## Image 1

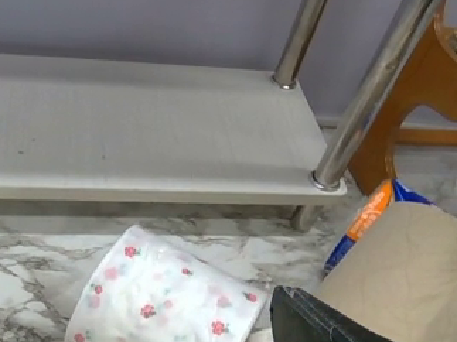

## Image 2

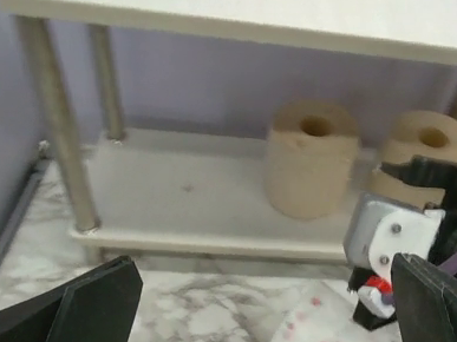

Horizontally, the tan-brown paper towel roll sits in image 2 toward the right.
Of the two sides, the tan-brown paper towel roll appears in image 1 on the right.
